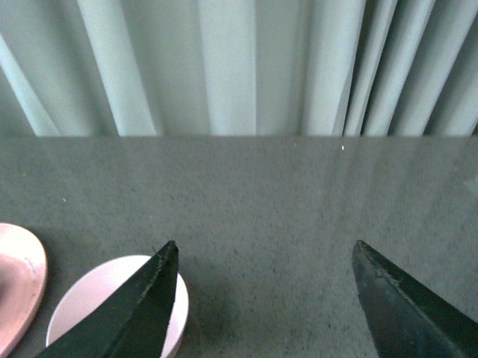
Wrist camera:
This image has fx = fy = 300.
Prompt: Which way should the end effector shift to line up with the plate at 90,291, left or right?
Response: left

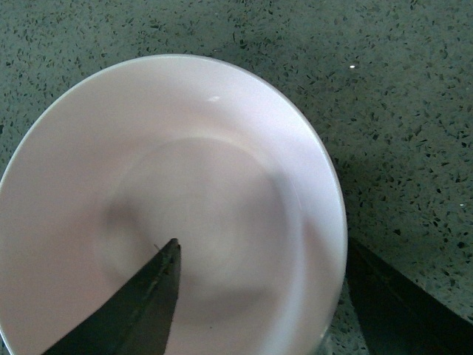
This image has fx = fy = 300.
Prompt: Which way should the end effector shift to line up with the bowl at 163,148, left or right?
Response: left

